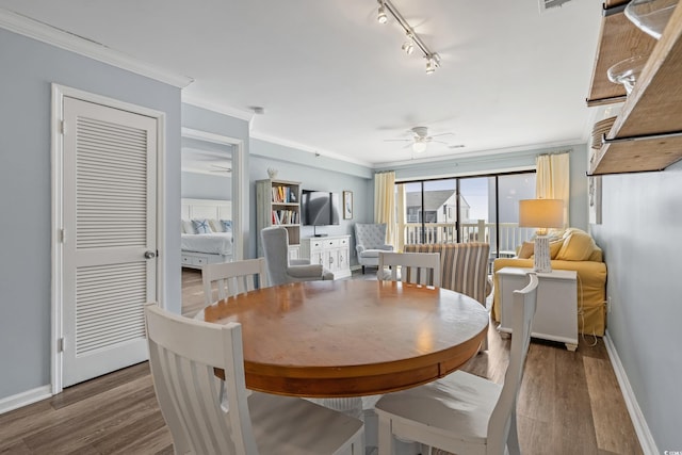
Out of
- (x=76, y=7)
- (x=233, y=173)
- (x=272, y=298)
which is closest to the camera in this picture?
(x=272, y=298)

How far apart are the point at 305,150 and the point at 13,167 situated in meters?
4.04

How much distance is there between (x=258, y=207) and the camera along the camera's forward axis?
4.98 m

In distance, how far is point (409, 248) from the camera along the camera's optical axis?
2.90 m

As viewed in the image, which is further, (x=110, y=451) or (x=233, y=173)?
(x=233, y=173)

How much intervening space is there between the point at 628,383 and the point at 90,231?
377cm

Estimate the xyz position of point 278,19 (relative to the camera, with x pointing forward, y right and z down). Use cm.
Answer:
(209, -39, -131)

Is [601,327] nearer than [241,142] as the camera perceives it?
Yes

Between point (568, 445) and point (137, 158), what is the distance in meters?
3.41

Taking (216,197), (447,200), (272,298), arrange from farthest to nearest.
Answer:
1. (216,197)
2. (447,200)
3. (272,298)

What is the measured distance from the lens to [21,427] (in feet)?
6.12

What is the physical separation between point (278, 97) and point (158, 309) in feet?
9.89

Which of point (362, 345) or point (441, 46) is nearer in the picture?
point (362, 345)

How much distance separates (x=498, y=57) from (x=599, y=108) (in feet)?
6.34

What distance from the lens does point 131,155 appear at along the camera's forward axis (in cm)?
267

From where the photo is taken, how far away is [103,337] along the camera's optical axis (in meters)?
2.51

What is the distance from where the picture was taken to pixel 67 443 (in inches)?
67.9

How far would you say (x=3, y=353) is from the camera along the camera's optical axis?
2.04 metres

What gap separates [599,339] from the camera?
3.09m

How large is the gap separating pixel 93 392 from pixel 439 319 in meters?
2.40

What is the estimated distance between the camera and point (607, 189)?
10.1 feet

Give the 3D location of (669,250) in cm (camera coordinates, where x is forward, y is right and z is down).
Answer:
(137, 136, 10)

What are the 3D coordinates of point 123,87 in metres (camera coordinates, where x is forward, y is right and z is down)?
(2.60, -1.70, -1.09)
